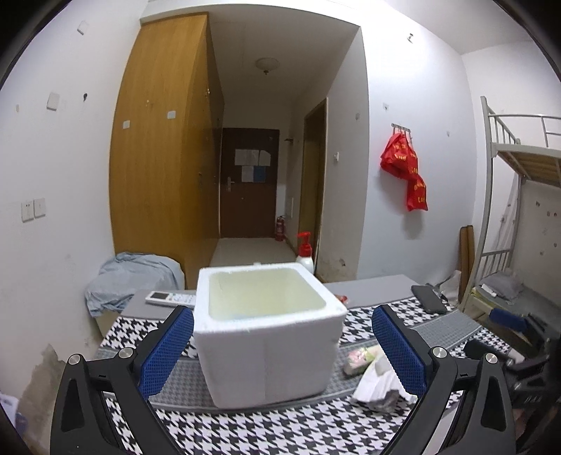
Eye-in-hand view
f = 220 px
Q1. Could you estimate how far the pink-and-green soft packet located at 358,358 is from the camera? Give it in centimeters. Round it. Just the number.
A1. 31

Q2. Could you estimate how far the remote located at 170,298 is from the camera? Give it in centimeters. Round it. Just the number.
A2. 50

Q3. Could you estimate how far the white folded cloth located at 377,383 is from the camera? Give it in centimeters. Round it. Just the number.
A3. 27

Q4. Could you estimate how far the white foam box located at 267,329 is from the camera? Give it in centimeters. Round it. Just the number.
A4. 21

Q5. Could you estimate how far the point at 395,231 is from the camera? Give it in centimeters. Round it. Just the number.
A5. 155

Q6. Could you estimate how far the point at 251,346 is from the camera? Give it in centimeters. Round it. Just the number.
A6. 21

